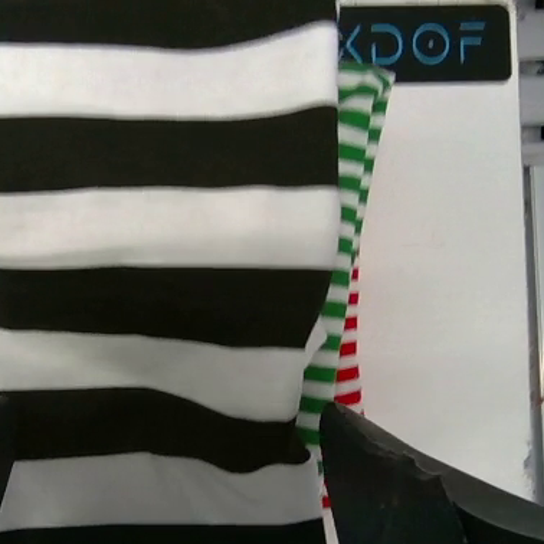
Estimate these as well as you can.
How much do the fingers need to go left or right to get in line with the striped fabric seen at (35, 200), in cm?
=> Left 4.4 centimeters.
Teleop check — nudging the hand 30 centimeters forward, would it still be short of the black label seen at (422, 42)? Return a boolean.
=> False
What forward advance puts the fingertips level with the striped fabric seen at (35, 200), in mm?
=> About 71 millimeters.
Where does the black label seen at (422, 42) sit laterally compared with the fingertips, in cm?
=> Right 10.2 centimeters.
